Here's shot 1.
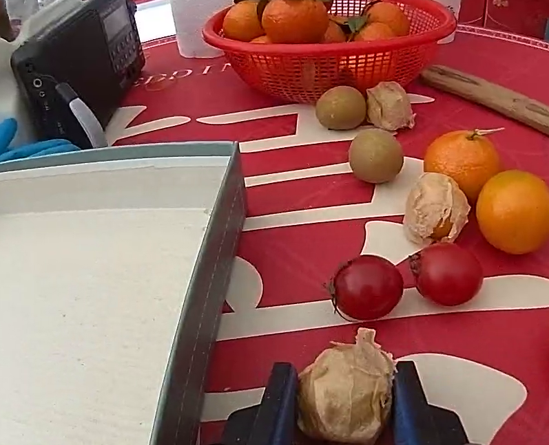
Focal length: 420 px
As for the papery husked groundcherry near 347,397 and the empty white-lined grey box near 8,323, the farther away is the empty white-lined grey box.
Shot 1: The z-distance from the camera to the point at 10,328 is 16.1 cm.
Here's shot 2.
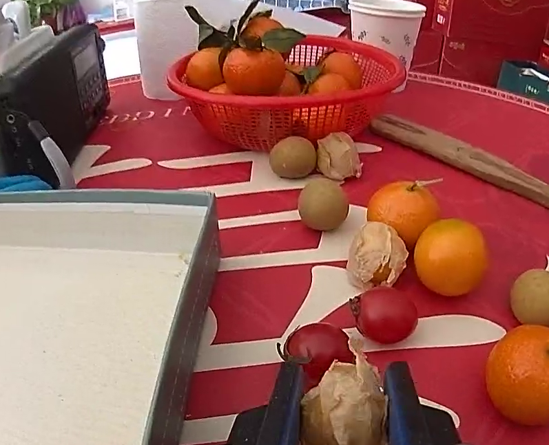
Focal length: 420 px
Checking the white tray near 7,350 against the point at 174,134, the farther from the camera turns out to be the point at 174,134.
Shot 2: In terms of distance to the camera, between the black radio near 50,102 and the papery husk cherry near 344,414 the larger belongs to the black radio.
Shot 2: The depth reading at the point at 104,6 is 152.7 cm.
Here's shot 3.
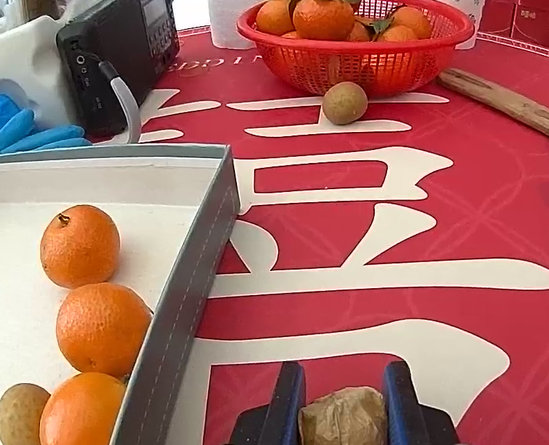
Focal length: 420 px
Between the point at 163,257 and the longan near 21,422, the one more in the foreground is the longan near 21,422.
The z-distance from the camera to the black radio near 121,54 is 27.1 cm.
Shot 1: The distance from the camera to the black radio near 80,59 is 24.6 cm.
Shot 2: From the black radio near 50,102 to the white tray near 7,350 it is 16.6 cm.
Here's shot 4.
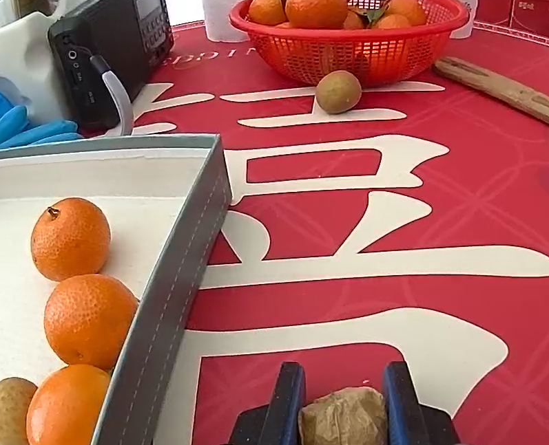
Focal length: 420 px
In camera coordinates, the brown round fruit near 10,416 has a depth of 10.6 cm.
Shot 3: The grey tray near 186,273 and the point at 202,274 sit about 1.6 cm from each other.
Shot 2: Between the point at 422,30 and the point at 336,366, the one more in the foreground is the point at 336,366.
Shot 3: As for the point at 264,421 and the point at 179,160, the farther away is the point at 179,160.
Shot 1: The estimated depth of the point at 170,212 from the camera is 19.7 cm.
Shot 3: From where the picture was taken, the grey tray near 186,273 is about 14.0 cm away.
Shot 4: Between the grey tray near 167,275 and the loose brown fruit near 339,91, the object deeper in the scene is the loose brown fruit.
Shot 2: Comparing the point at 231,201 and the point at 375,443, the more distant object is the point at 231,201.
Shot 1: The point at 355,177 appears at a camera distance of 19.6 cm.
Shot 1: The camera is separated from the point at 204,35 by 25.3 cm.
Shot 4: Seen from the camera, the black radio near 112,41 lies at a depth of 26.3 cm.
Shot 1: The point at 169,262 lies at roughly 17.6 cm from the camera.
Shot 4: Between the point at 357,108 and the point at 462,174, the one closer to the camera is the point at 462,174.
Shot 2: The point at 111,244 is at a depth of 19.8 cm.
